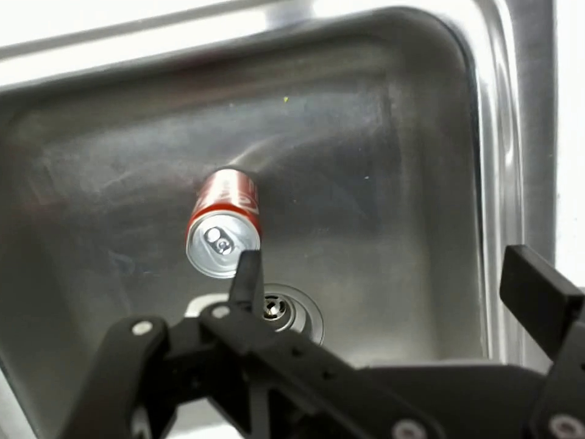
Seen from the camera, the drain located at (294, 310) lies at a depth of 46.2 cm.
Out of the surface at (545, 247) and the surface at (523, 317), the one further from the camera is the surface at (545, 247).
Of the surface at (382, 293) and the surface at (493, 403), the more remote from the camera is the surface at (382, 293).
Seen from the camera, the surface at (6, 416) lies at a depth of 33.1 cm.
The estimated depth of the surface at (7, 24) from the camera is 27.5 cm.
The distance between the lens and the surface at (488, 345) is 35.3 cm.
Between the surface at (488, 345) and the surface at (493, 403), the distance is 29.8 cm.
